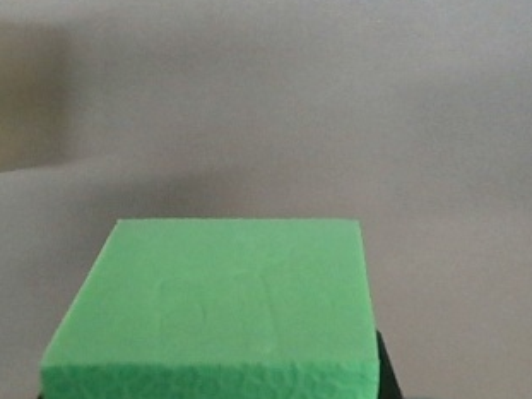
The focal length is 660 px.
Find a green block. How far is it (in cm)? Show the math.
Position in the image: (211, 369)
Edge pixels: (41, 371), (378, 371)
Apparent size = 378 - 41 = 337 px
Physical size ≈ 5.7 cm
Depth = focal length * physical size / apparent size = 660 * 5.7 / 337 = 11.2 cm
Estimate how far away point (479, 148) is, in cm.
29.5
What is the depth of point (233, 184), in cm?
30.2
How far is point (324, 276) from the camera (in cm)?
13.7
